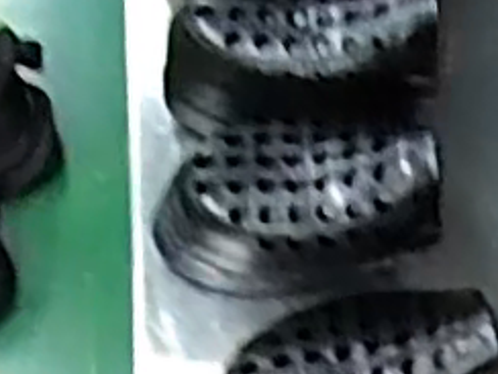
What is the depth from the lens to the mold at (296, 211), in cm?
57.7
